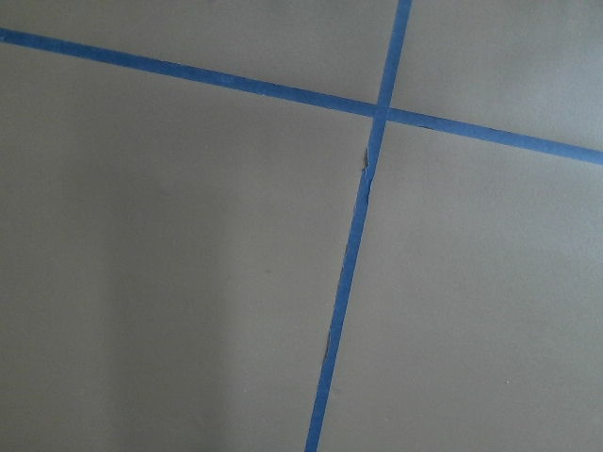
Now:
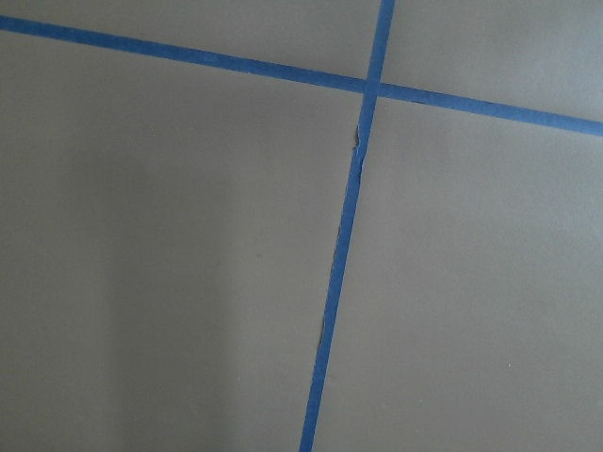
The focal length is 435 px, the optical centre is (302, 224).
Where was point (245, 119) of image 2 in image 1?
[259, 139]
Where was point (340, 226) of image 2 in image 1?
[348, 244]
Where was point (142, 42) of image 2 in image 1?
[161, 63]
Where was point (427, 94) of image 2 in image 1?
[434, 120]
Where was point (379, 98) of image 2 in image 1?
[388, 122]
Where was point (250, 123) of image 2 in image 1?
[263, 143]
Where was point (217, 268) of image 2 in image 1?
[227, 283]
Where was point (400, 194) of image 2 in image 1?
[407, 215]
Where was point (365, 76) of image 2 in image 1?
[375, 101]
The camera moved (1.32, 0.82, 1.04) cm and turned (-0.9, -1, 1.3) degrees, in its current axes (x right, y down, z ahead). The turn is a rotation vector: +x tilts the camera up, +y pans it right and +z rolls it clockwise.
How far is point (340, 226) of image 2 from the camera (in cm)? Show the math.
Same point in image 1: (348, 244)
Lens distortion: small
Corrected for the turn = (348, 244) rotated by (0.9, 1, -1.3) degrees = (356, 236)
Shift in x = 356 - 340 = 16 px
Pixels from centre = 356 - 302 = 54 px
Depth = (focal length * move right - pixels from centre * move ahead) / shift = (435 * 1.32 - 54 * 1.04) / 16 = (574.2 - 56.16) / 16 = 518.04 / 16 = 32.4 cm
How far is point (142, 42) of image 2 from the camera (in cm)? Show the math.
Same point in image 1: (161, 63)
Lens distortion: small
Corrected for the turn = (161, 63) rotated by (0.9, 1, -1.3) degrees = (165, 59)
Shift in x = 165 - 142 = 23 px
Pixels from centre = 165 - 302 = -137 px
Depth = (focal length * move right - pixels from centre * move ahead) / shift = (435 * 1.32 - (-137) * 1.04) / 23 = (574.2 - (-142.48)) / 23 = 716.68 / 23 = 31.2 cm
